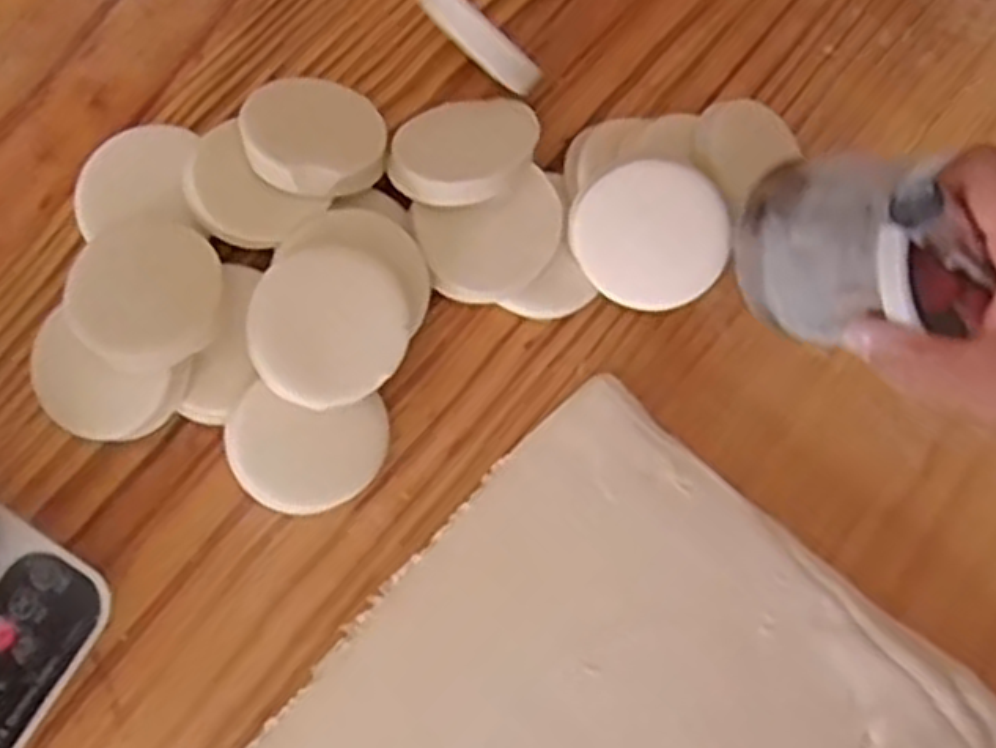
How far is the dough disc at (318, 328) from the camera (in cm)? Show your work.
Edges: (245, 328), (409, 328)
Physical size ≈ 7.7 cm
Apparent size = 409 - 245 = 164 px
Focal length ≈ 1080 px
Depth = focal length * physical size / apparent size = 1080 * 7.7 / 164 = 50.7 cm
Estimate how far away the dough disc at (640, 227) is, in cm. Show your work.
Edges: (567, 233), (731, 233)
Physical size ≈ 8.2 cm
Apparent size = 731 - 567 = 164 px
Depth = focal length * physical size / apparent size = 1080 * 8.2 / 164 = 54.0 cm
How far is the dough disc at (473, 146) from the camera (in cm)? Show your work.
Edges: (389, 153), (534, 153)
Physical size ≈ 7.5 cm
Apparent size = 534 - 389 = 145 px
Depth = focal length * physical size / apparent size = 1080 * 7.5 / 145 = 55.9 cm
